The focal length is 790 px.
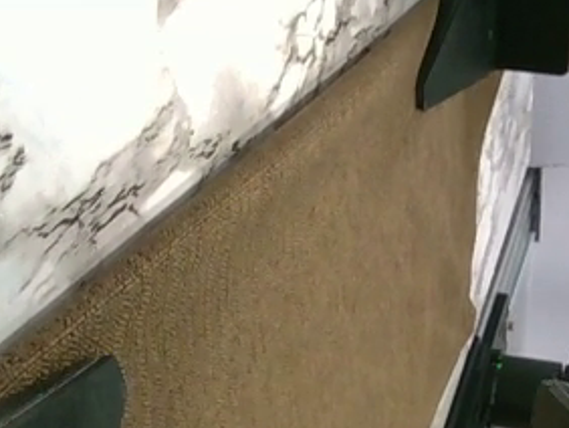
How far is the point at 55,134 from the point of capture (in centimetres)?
14.1

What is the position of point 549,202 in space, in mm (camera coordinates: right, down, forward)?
(301, -12, 882)

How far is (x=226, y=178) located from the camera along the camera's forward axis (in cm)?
19.9

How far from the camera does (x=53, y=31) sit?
139 mm

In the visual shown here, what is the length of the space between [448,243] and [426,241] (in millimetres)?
60

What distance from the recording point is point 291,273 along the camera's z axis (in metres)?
0.240

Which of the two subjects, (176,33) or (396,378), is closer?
(176,33)

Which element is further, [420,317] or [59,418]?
[420,317]

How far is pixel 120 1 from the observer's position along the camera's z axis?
0.509ft

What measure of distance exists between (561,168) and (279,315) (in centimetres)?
69.7

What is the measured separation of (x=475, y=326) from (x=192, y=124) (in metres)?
0.463

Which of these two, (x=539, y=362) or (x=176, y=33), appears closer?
(x=176, y=33)

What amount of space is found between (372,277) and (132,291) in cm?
17.0

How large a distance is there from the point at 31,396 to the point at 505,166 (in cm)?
58.1

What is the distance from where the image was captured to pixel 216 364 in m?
0.199

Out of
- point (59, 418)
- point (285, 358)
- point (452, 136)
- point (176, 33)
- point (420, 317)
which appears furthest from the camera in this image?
point (452, 136)

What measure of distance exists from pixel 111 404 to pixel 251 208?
72 mm

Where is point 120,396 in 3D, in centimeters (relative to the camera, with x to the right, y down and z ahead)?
(-3.2, 3.6, 15.7)

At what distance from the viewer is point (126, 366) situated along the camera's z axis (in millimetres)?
162

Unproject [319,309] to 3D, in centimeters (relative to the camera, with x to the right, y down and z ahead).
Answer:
(1.2, 3.3, 26.6)

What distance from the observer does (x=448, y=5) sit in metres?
0.368

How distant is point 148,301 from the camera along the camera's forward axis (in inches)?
6.59

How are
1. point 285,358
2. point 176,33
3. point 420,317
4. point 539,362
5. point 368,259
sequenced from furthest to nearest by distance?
point 539,362, point 420,317, point 368,259, point 285,358, point 176,33
